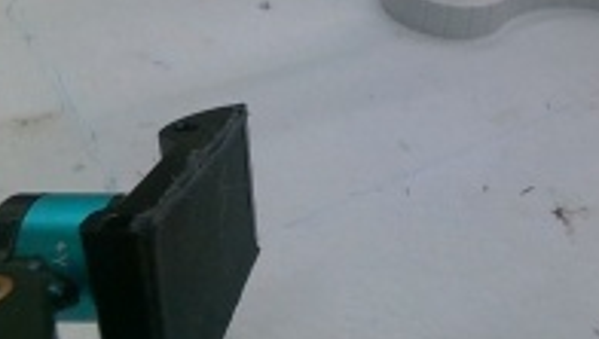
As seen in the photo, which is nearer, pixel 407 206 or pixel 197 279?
pixel 197 279

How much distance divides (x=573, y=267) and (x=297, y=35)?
5.78 inches

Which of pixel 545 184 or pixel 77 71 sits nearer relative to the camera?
pixel 545 184

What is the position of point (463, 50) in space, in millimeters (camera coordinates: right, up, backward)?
(70, 51, -276)

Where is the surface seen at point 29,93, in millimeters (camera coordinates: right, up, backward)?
(-91, 27, -245)

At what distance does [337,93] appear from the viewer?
251mm

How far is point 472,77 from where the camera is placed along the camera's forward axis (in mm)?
261

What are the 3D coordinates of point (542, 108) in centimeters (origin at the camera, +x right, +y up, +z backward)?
(9.5, 2.4, -24.9)

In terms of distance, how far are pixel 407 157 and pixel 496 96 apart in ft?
0.177

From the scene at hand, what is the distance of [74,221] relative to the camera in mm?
86

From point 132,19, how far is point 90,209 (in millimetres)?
210

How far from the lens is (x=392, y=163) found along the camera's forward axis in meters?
0.224

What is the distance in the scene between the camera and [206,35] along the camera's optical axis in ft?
0.903

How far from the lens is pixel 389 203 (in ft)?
0.692

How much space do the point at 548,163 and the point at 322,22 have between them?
0.379 ft

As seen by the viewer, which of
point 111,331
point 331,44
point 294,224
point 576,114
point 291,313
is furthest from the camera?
point 331,44

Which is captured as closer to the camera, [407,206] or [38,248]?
[38,248]

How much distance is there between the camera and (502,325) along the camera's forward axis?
17.8cm

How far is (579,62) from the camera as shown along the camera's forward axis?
0.272m

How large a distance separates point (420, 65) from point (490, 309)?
117mm

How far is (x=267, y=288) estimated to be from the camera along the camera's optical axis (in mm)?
187

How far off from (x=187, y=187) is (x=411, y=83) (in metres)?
0.184

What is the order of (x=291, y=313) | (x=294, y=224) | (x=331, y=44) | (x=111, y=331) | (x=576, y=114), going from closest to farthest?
1. (x=111, y=331)
2. (x=291, y=313)
3. (x=294, y=224)
4. (x=576, y=114)
5. (x=331, y=44)
